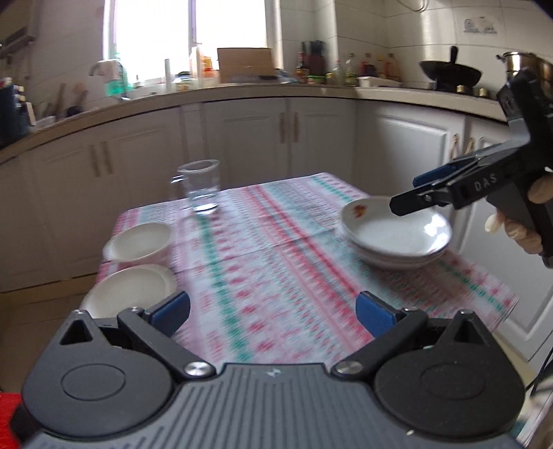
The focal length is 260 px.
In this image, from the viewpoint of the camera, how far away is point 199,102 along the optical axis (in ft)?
3.017

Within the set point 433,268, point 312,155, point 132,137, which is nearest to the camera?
point 433,268

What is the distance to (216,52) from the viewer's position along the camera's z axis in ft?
4.014

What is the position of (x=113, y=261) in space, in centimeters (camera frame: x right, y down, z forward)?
(-21.2, 4.1, 29.3)

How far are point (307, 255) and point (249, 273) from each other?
9.1 cm

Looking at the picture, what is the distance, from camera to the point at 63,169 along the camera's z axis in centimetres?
80.4

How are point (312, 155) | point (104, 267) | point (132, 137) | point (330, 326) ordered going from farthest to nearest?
point (312, 155) > point (132, 137) > point (104, 267) > point (330, 326)

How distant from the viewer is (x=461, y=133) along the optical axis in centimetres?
64.9

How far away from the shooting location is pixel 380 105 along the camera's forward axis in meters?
0.990

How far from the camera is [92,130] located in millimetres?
794

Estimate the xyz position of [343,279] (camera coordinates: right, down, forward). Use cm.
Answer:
(9.3, 6.4, 32.8)

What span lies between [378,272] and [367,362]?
298 mm

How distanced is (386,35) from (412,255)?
1.753 m

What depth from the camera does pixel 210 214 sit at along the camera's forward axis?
0.524 m

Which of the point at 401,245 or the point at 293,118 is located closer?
the point at 401,245

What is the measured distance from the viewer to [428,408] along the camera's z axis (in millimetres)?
39

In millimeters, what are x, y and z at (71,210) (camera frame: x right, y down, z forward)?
(-907, -92, 891)

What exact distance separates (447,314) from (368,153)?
3.569 feet

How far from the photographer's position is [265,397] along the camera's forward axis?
0.049 m

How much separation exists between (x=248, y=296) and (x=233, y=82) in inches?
53.65

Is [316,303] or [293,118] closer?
[316,303]

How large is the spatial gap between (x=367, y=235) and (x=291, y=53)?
1485 millimetres

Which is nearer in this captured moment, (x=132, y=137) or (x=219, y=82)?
(x=132, y=137)
